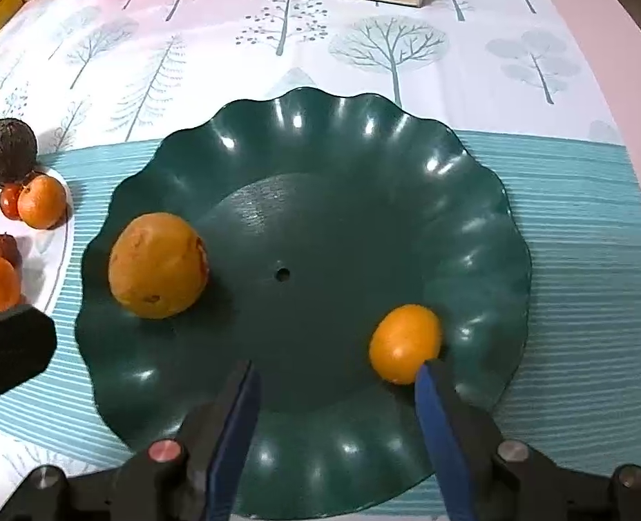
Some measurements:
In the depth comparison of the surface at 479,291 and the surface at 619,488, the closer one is the surface at 619,488.
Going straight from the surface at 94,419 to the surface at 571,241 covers 29.4 centimetres.
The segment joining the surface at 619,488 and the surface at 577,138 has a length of 26.0 centimetres.
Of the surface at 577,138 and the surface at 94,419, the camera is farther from the surface at 577,138.
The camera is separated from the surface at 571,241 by 21.5 centimetres.
